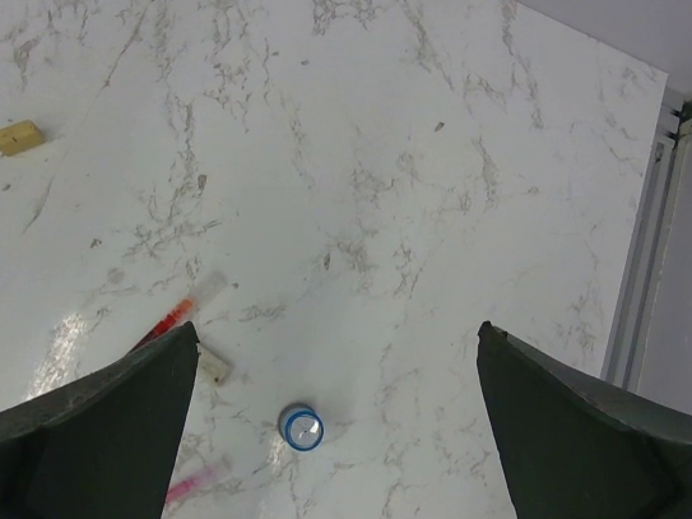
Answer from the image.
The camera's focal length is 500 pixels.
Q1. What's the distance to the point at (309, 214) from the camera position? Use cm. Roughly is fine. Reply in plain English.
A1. From where the picture was taken, the point at (309, 214) is about 44 cm away.

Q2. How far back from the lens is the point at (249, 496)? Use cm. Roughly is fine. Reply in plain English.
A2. The point at (249, 496) appears at a camera distance of 39 cm.

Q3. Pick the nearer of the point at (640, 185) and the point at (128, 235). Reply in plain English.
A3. The point at (640, 185) and the point at (128, 235) differ in depth, and the closer of them is the point at (128, 235).

